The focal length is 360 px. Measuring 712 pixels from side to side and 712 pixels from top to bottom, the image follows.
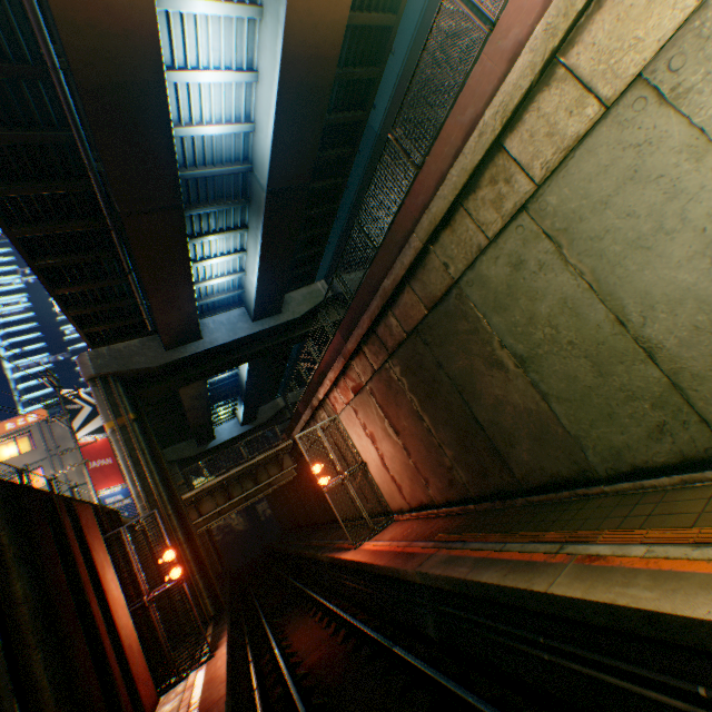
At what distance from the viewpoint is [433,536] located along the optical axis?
9742 mm

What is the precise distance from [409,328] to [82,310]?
16.5 meters

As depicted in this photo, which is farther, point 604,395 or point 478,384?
point 478,384

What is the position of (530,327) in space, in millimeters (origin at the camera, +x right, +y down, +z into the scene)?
(3230, -526, 6605)

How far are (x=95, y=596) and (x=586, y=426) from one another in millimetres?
11736

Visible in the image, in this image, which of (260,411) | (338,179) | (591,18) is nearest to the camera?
(591,18)

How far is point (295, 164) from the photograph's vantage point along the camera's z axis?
14.4 m

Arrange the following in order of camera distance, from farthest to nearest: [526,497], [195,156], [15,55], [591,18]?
[195,156]
[15,55]
[526,497]
[591,18]

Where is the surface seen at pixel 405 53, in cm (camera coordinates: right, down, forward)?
(221, -1350, 1591)

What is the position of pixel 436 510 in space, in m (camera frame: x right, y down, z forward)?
(2.61, 4.99, 11.53)

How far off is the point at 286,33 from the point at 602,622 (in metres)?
14.6

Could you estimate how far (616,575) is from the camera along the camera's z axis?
171 inches

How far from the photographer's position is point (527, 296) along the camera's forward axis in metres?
6.41

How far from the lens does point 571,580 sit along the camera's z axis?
15.6ft

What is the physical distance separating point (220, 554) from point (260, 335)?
1191 inches

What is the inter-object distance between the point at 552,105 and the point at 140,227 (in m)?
13.5

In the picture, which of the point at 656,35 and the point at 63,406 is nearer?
the point at 656,35

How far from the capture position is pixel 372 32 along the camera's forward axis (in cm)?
1322

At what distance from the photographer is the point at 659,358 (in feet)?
16.7

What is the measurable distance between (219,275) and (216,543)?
34.1 metres

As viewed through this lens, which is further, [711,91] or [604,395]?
[604,395]

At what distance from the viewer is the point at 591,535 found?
5387mm

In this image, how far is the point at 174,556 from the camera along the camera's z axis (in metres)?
11.7
